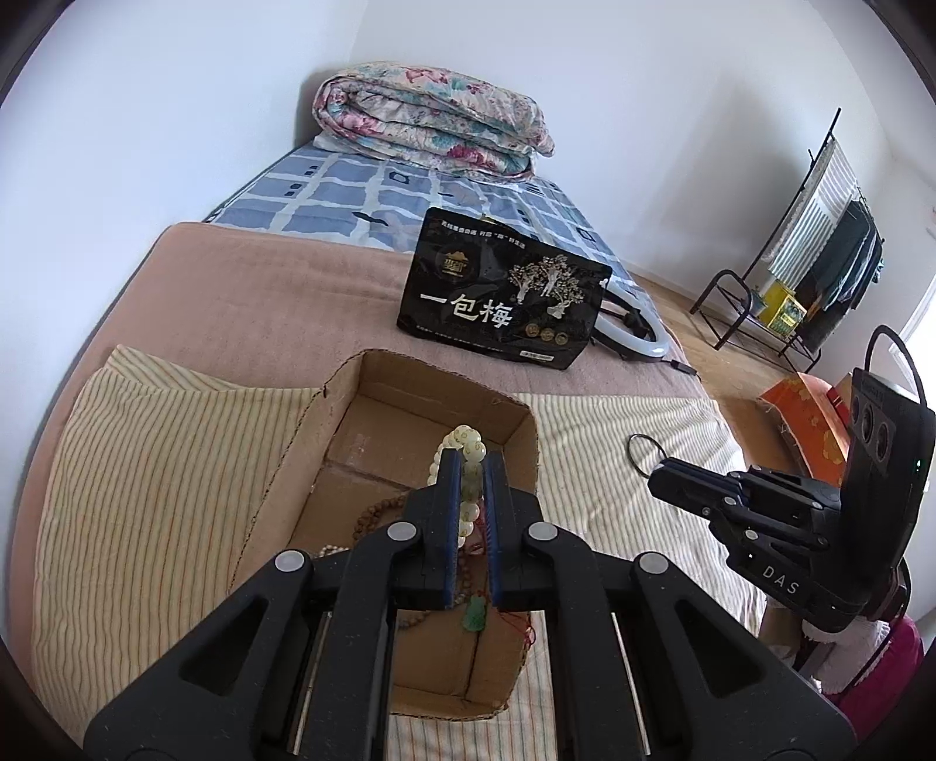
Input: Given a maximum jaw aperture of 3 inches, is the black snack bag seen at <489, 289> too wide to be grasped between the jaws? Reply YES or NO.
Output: YES.
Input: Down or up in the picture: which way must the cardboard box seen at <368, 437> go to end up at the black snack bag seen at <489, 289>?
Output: Up.
